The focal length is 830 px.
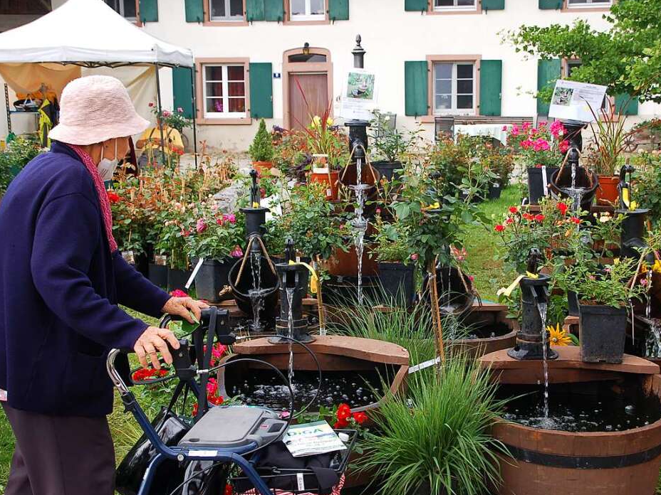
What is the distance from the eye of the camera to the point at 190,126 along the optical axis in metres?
19.9

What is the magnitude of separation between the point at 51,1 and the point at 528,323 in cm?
1951

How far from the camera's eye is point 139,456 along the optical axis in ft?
8.70

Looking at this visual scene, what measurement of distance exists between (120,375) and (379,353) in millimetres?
1377

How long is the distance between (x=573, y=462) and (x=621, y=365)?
71 cm

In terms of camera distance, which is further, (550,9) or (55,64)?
(550,9)

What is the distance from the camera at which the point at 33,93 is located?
14182 millimetres

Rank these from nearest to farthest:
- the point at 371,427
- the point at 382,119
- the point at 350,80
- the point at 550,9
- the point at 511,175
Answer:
the point at 371,427
the point at 350,80
the point at 382,119
the point at 511,175
the point at 550,9

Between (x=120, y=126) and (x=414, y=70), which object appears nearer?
(x=120, y=126)

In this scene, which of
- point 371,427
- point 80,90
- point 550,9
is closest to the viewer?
point 80,90

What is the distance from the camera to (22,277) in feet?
7.50

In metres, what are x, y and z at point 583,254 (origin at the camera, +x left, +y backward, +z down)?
(-1.19, -3.90, 0.03)

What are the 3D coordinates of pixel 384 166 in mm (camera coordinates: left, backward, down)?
(-481, -7292, -714)

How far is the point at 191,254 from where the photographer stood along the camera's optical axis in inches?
239

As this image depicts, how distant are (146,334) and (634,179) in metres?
5.66

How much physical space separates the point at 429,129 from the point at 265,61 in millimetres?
4289

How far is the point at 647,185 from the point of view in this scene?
6.95 m

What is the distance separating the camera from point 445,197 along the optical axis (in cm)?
382

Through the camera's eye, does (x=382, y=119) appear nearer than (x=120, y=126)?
No

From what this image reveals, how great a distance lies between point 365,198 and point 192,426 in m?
3.54

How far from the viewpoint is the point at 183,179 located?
7954 millimetres

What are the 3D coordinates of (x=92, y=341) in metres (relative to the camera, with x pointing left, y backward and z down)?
(0.69, -2.39, 0.27)

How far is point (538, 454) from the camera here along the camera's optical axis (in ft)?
9.87
